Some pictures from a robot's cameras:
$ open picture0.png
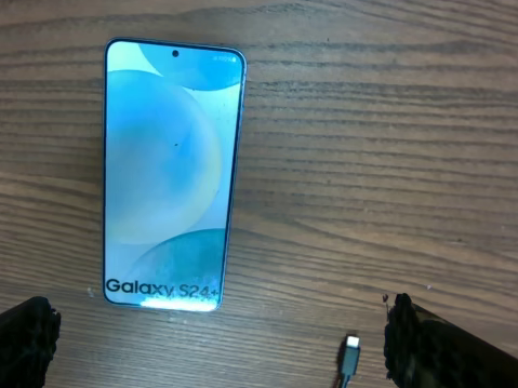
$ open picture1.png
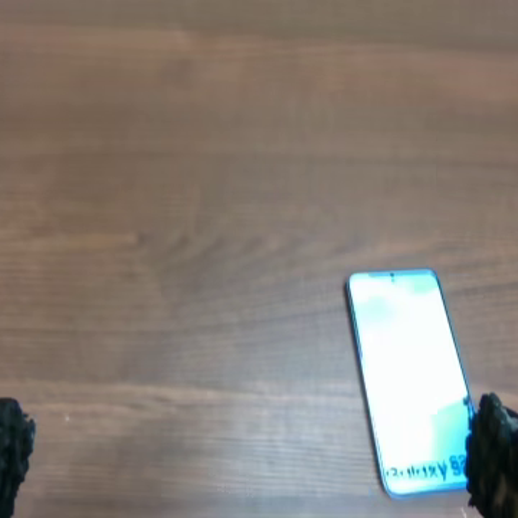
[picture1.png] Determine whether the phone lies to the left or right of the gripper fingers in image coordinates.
Right.
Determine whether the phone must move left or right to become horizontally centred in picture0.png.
Right.
